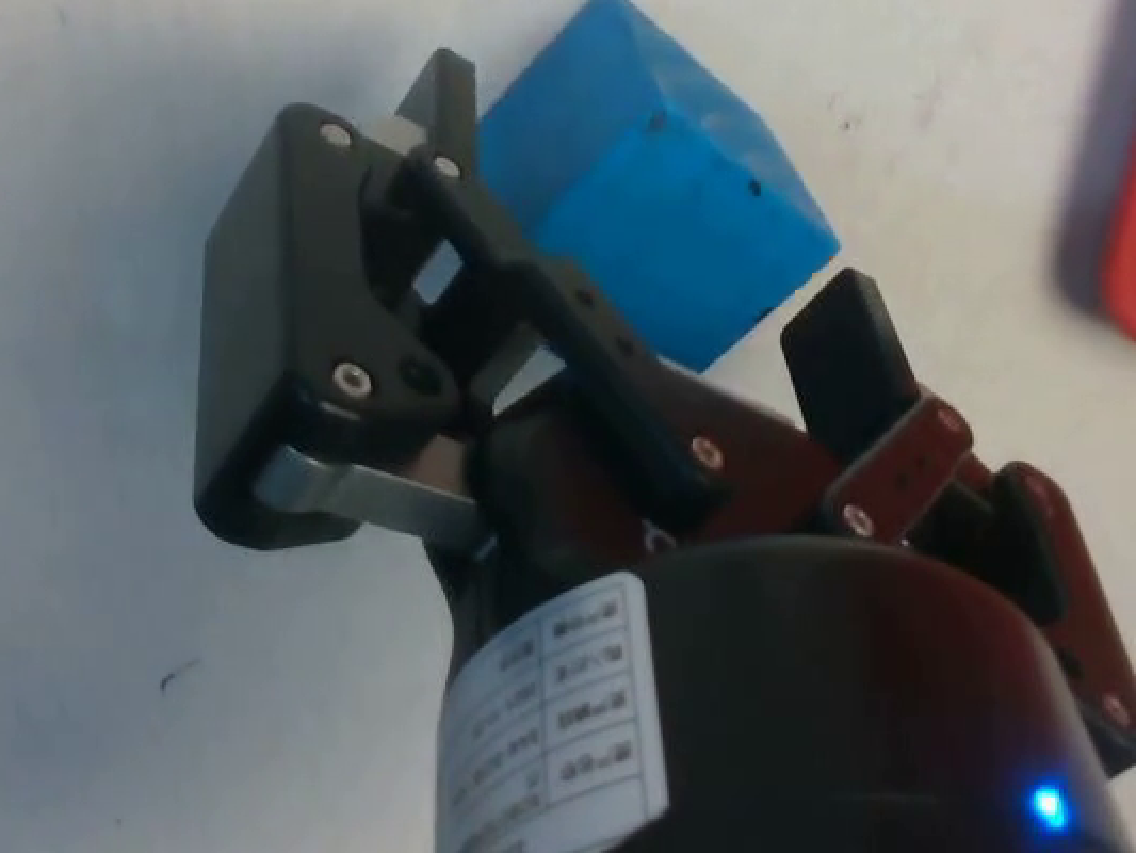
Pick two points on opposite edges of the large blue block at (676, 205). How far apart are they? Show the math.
Physical size ≈ 6.9 cm
Endpoints: (527, 71), (783, 300)
Apparent size = √((783 - 527)² + (300 - 71)²) = 343 px
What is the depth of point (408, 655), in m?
0.37
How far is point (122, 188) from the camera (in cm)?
27.4
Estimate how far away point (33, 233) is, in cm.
27.9
